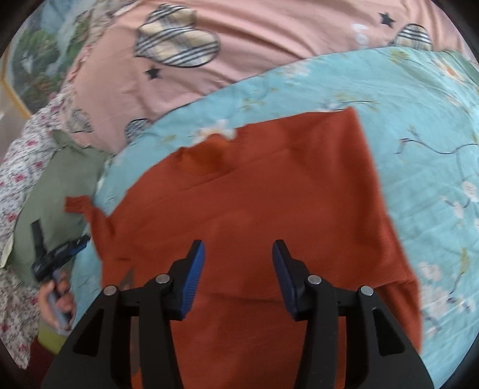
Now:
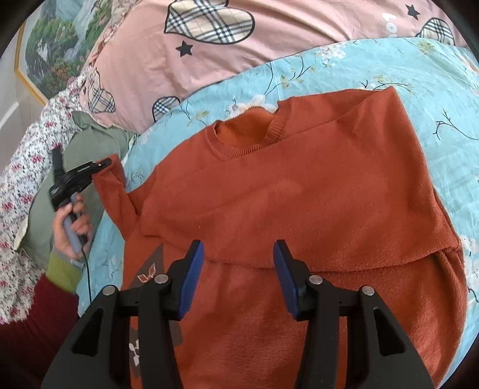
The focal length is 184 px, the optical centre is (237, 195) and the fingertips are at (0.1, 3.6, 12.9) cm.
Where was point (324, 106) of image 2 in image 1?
[279, 132]
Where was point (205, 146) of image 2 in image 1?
[169, 173]
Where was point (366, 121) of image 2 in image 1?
[319, 147]
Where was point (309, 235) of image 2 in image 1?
[259, 265]
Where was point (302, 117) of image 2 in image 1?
[258, 144]
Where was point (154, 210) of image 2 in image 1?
[127, 234]
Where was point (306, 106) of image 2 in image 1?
[262, 132]
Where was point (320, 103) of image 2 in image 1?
[275, 129]
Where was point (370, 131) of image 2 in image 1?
[323, 158]
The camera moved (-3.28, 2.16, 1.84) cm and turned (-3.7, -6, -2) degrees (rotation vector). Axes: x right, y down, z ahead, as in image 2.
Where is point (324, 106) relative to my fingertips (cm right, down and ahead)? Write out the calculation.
Match in image 1: (279, 132)
Lens distortion: too large to triangulate
Depth ≈ 21.2 cm
Right of the camera ≈ 12.2 cm
Down from the camera ≈ -12.4 cm
From the fingertips = (right, down, depth) - fingertips = (12.2, -12.4, 21.2) - (0.1, 3.6, 12.9) = (12.1, -16.0, 8.3) cm
Between the fingers? no
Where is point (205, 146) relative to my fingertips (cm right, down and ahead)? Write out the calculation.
Match in image 1: (169, 173)
Lens distortion: too large to triangulate
Depth ≈ 31.7 cm
Right of the camera ≈ -5.7 cm
Down from the camera ≈ -8.8 cm
From the fingertips = (right, down, depth) - fingertips = (-5.7, -8.8, 31.7) - (0.1, 3.6, 12.9) = (-5.8, -12.4, 18.8) cm
Between the fingers? no
